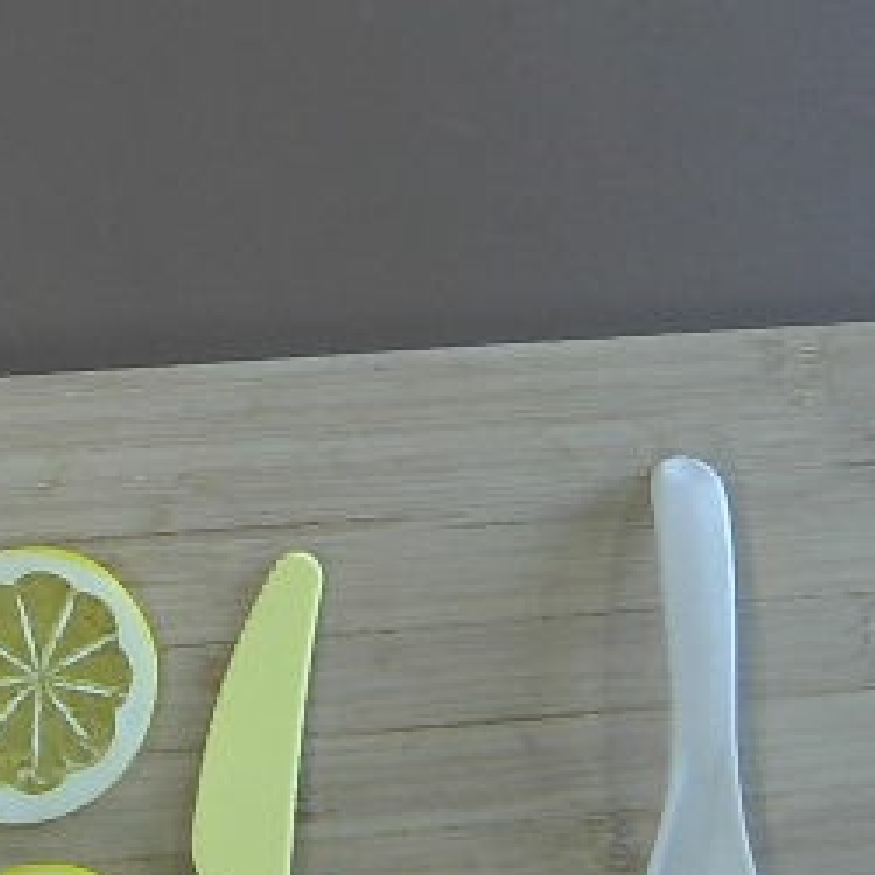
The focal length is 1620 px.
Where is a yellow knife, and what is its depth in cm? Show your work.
Location: (246, 792)
Edges: (200, 788), (294, 797)
Size in pixels = sqrt((294 - 200)^2 + (797 - 788)^2) = 94 px
Actual size ≈ 2.1 cm
Depth = focal length * actual size / size in pixels = 1620 * 2.1 / 94 = 36.2 cm
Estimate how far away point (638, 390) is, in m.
0.389
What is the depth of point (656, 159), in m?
0.415
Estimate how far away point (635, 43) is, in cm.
41.9
